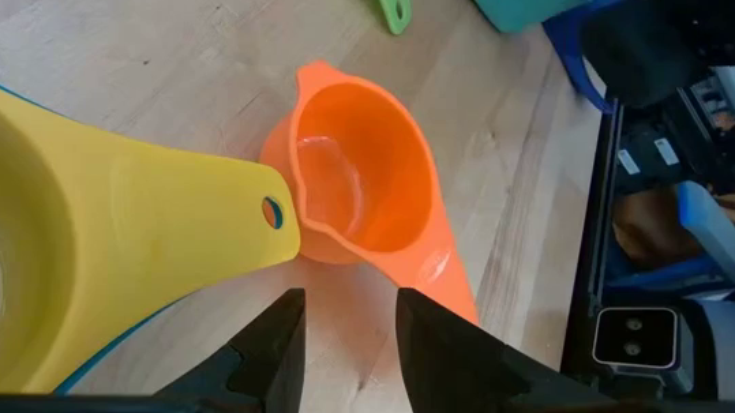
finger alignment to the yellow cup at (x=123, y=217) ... left 0.049 m, up 0.026 m
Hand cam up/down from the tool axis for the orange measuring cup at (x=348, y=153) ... up
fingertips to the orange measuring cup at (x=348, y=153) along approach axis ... 0.104 m
